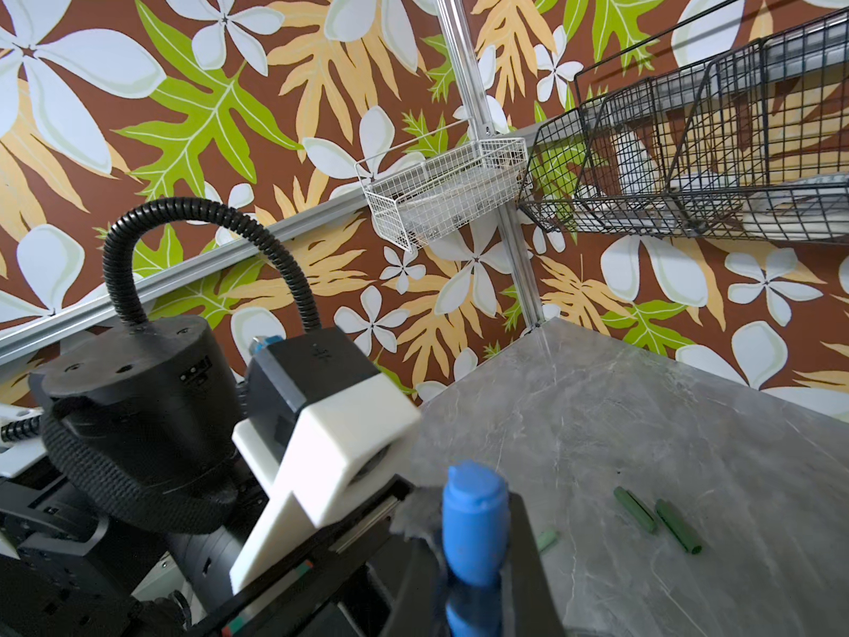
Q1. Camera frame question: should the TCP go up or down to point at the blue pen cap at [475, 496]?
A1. up

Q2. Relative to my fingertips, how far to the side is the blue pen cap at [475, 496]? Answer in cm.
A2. 0.4 cm right

